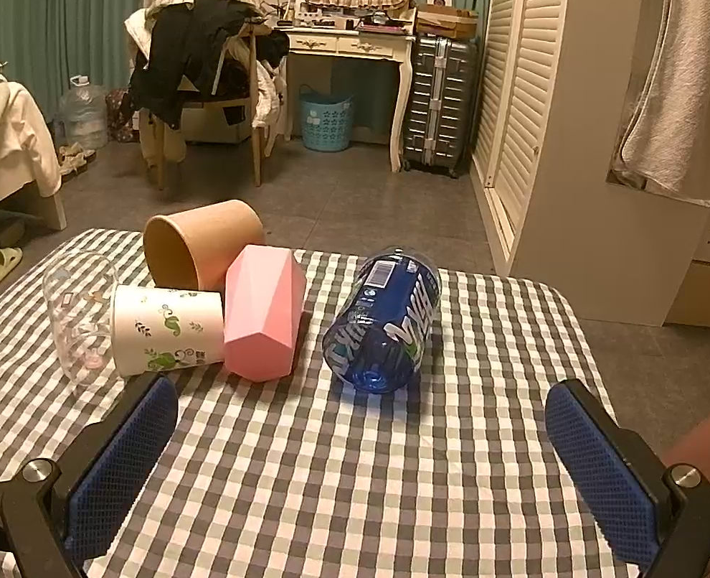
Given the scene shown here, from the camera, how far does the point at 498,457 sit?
0.888 feet

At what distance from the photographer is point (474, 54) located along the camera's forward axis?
6.246 feet

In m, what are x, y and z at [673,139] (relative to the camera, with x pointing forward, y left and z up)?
(0.867, -0.815, 0.362)

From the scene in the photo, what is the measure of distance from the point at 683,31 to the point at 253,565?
1.27m

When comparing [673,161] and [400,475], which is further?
[673,161]

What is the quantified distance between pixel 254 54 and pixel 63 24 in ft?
7.73

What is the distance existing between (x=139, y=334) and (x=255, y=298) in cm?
8.8

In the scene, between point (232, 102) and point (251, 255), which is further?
point (232, 102)

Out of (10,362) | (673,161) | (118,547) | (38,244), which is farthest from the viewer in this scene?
(38,244)

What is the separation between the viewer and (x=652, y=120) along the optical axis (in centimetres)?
89.0

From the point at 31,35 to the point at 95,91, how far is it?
1.16 metres

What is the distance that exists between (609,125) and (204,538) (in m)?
1.17

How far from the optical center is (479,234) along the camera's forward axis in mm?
1706

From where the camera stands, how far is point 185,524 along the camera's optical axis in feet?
0.71

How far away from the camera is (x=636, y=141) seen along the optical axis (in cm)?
92.8

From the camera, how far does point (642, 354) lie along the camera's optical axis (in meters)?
1.14

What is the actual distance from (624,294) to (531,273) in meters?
0.33

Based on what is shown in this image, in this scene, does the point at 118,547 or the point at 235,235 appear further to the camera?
the point at 235,235

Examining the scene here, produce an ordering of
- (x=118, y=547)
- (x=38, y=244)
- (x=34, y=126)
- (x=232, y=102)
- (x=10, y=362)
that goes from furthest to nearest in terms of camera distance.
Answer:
(x=232, y=102), (x=38, y=244), (x=34, y=126), (x=10, y=362), (x=118, y=547)

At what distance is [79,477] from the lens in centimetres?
6.5

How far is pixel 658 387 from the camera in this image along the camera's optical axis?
1022mm

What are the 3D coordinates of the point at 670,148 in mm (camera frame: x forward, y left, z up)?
(882, -812, 342)

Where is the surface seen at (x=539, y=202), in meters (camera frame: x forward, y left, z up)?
(1.087, -0.490, 0.224)
